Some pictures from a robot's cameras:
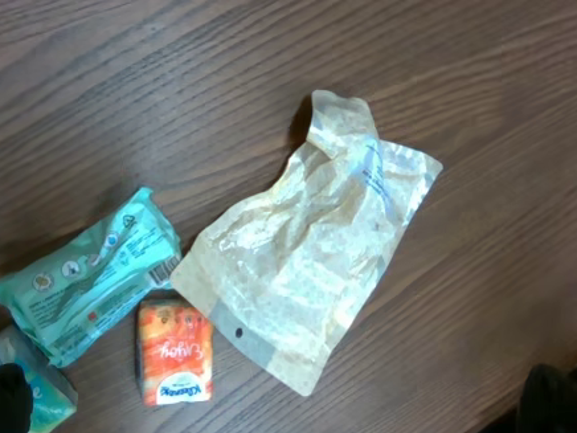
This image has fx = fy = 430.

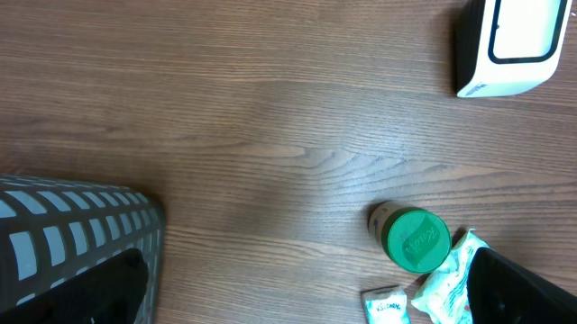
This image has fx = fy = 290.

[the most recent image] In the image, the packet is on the right.
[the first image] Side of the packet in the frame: left.
